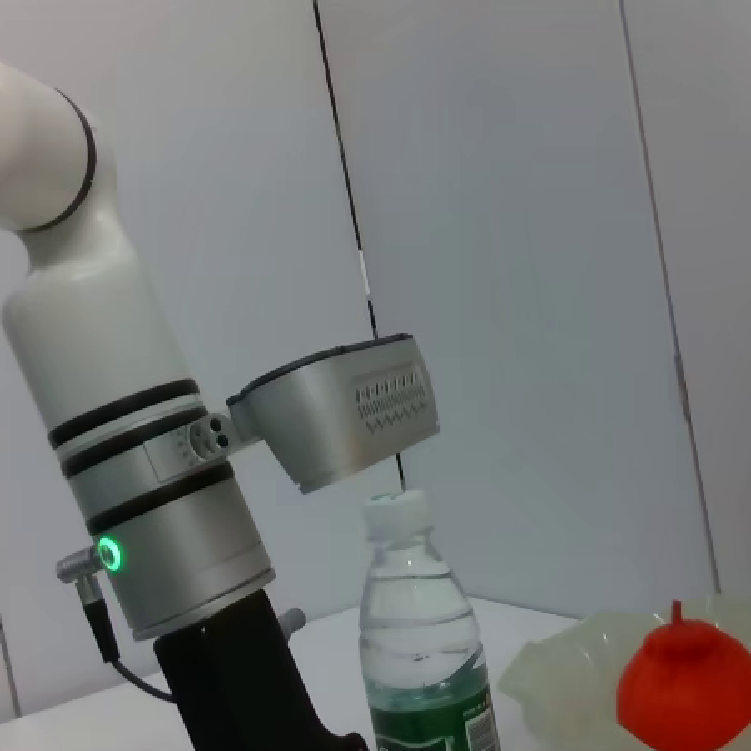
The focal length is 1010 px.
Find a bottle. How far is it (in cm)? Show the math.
Location: (425, 673)
Opposite edges: (360, 661), (479, 640)
Apparent size = √((479 - 360)² + (661 - 640)²) = 121 px
Physical size ≈ 5.9 cm
Depth = focal length · physical size / apparent size = 1010 · 5.9 / 121 = 49.2 cm
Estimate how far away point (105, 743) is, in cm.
75.9
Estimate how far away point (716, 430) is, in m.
0.685
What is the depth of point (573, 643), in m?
0.627
